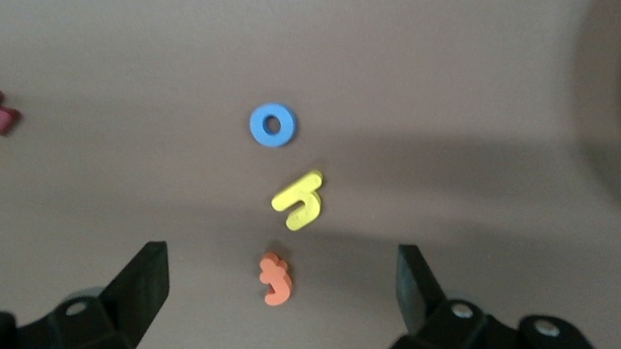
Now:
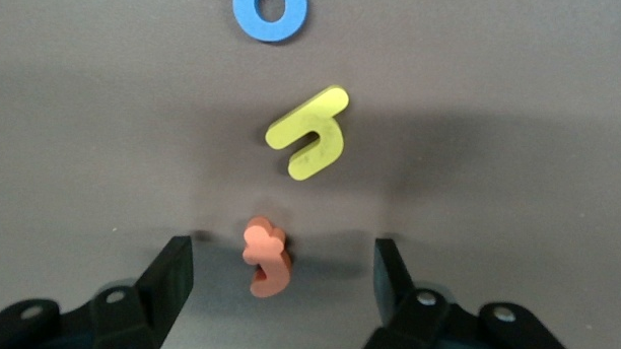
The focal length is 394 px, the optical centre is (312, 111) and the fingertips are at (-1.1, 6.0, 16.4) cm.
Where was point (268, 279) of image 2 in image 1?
[276, 293]
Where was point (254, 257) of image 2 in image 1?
[266, 279]
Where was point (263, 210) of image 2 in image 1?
[273, 248]
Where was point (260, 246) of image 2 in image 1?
[270, 271]
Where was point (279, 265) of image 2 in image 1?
[283, 284]
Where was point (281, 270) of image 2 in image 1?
[285, 287]
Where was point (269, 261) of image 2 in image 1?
[277, 281]
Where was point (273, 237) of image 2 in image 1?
[278, 266]
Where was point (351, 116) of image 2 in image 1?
[326, 188]
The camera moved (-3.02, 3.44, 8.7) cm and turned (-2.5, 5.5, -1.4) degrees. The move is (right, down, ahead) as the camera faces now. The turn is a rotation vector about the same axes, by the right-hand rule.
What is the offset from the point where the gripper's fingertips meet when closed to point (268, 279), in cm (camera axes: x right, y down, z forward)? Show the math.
Same point in image 1: (276, 293)
Lens distortion: small
With the camera's turn undone = (276, 293) rotated by (2.5, -5.5, 1.4) degrees = (234, 274)
Disparity in x = 234 - 268 = -34 px
Pixels from centre = 234 - 312 = -78 px
Depth = (focal length * move right - pixels from centre * move ahead) / disparity = (394 * (-3.02) - (-78) * 8.7) / (-34) = (-1189.88 - (-678.6)) / (-34) = -511.28 / (-34) = 15.0 cm
Right of the camera = (x - centre x) * depth / focal length = (268 - 312) * 15.0 / 394 = -1.7 cm
Down from the camera = (y - centre y) * depth / focal length = (279 - 111) * 15.0 / 394 = 6.4 cm
From the fingertips = (right, down, depth) - fingertips = (-1.7, 6.4, 15.0) - (-1.1, 6.0, 16.4) = (-0.6, 0.4, -1.4) cm
Is that point where the fingertips would close? yes
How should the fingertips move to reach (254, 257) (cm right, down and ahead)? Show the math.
Same point in image 1: (266, 279)
Lens distortion: small
With the camera's turn undone = (266, 279) rotated by (2.5, -5.5, 1.4) degrees = (224, 260)
Disparity in x = 224 - 254 = -30 px
Pixels from centre = 224 - 312 = -88 px
Depth = (focal length * move right - pixels from centre * move ahead) / disparity = (394 * (-3.02) - (-88) * 8.7) / (-30) = (-1189.88 - (-765.6)) / (-30) = -424.28 / (-30) = 14.1 cm
Right of the camera = (x - centre x) * depth / focal length = (254 - 312) * 14.1 / 394 = -2.1 cm
Down from the camera = (y - centre y) * depth / focal length = (257 - 111) * 14.1 / 394 = 5.2 cm
From the fingertips = (right, down, depth) - fingertips = (-2.1, 5.2, 14.1) - (-1.1, 6.0, 16.4) = (-1.0, -0.8, -2.3) cm
Is that point where the fingertips would close? yes
